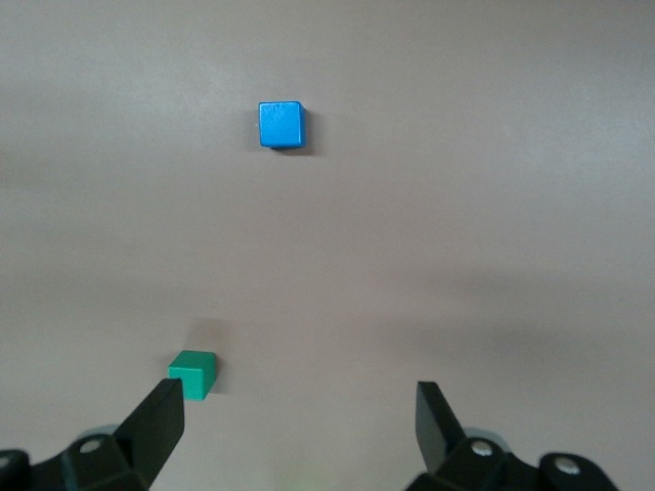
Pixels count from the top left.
**Question:** Looking at the picture, what's the actual width of the green cube at (194, 367)? Round it. Write numbers in words.
**Answer:** Six centimetres

**Question:** Jaw opening for the blue block at (280, 118)? Round it. Write numbers in words.
**Answer:** Five centimetres

**Question:** Can you tell how far the green cube at (194, 367) is from the camera? Round it. Write numbers in words.
**Answer:** Fifty-four centimetres

